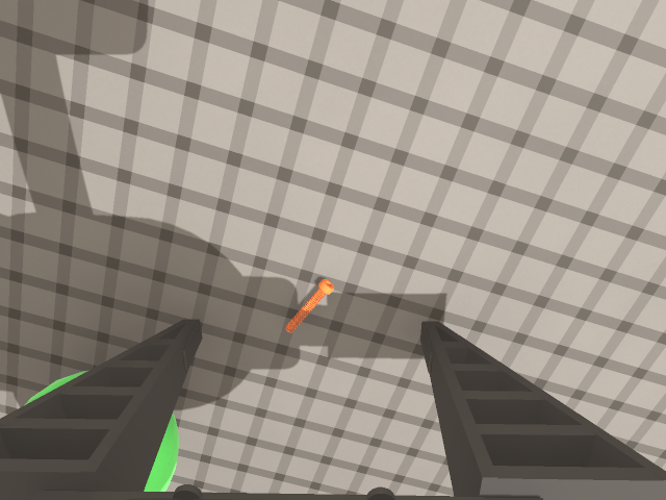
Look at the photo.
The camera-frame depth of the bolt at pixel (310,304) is 14.7 centimetres.
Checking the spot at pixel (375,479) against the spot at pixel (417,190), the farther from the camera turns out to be the spot at pixel (375,479).
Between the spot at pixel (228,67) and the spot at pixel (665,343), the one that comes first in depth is the spot at pixel (228,67).
